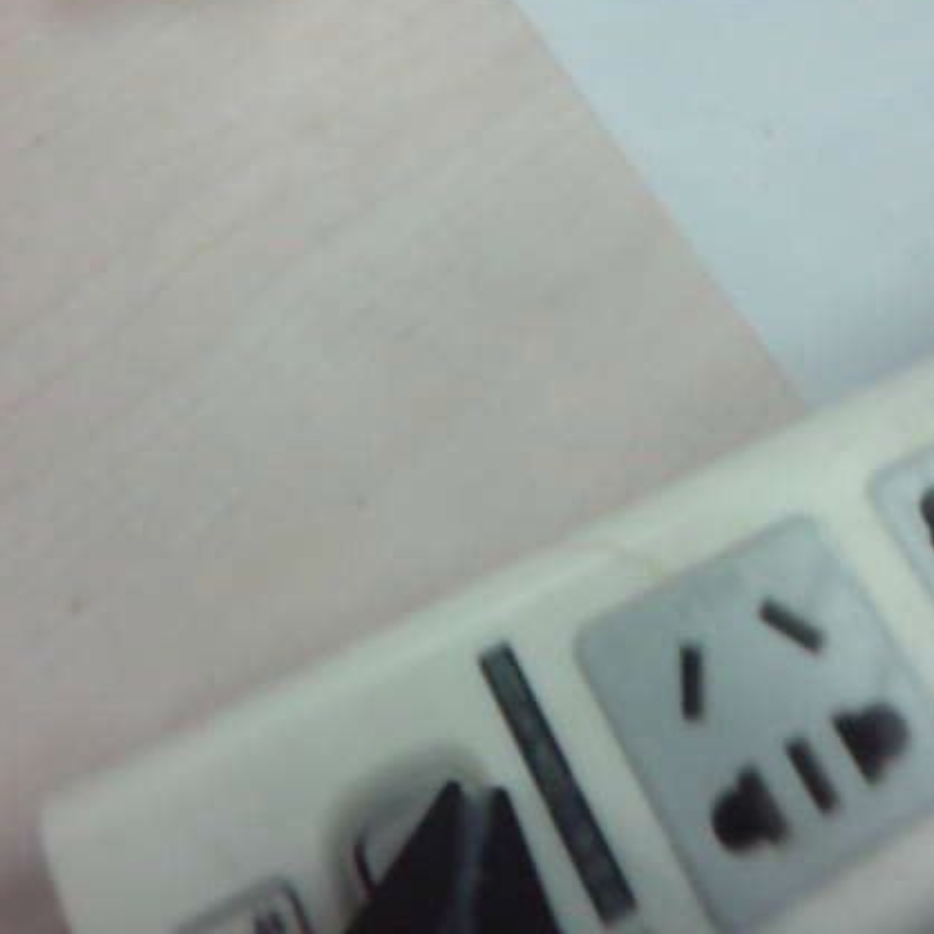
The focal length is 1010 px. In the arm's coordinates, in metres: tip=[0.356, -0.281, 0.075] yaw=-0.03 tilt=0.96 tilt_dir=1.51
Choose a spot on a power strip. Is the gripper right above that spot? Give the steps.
Power strip: at (834, 682)
Spot straight below the gripper: (483, 834)
Gap right in the picture ≈ 0.039 m
Gap up in the picture ≈ 0.014 m
Picture right, in the arm's axes = (cos(yaw), sin(yaw)) = (cos(-0.03), sin(-0.03)) = (1.000, -0.030)
Picture up, in the arm's axes = (-sin(yaw), cos(yaw)) = (0.030, 1.000)
Move = gap right × picture right + gap up × picture up = 0.039 × (1.000, -0.030) + 0.014 × (0.030, 1.000) = (0.039, 0.013) m
Goal = tip + move = (0.356, -0.281) + (0.039, 0.013) = (0.395, -0.268) m
Distance to move = √(0.039² + 0.013²) = 0.041 m
Lined up (within 0.02 m)? 0.041 ≥ 0.02, so no
